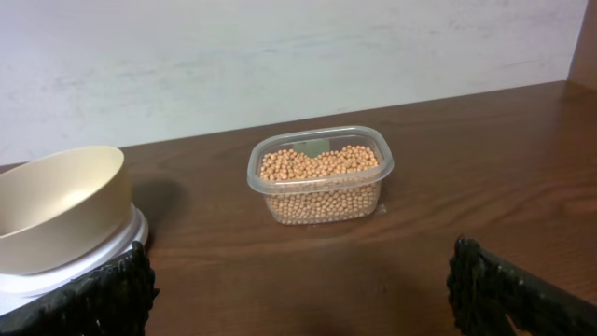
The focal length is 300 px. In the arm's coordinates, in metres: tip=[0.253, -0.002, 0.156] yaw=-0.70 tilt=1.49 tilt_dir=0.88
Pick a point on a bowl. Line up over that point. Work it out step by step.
Bowl: at (65, 191)
Spot straight below the gripper: below the picture
Error right in the picture ≈ -0.308 m
Error up in the picture ≈ 0.246 m
Picture right, in the arm's axes = (cos(yaw), sin(yaw)) = (cos(-0.70), sin(-0.70)) = (0.765, -0.644)
Picture up, in the arm's axes = (-sin(yaw), cos(yaw)) = (0.644, 0.765)
Move = error right * picture right + error up * picture up = -0.308 * (0.765, -0.644) + 0.246 * (0.644, 0.765) = (-0.077, 0.387) m
New position = tip + move = (0.253, -0.002) + (-0.077, 0.387) = (0.176, 0.385) m
Distance to move = sqrt((-0.077)^2 + 0.387^2) = 0.395 m
Lined up to begin with (within 0.02 m)? 0.395 >= 0.02, so no
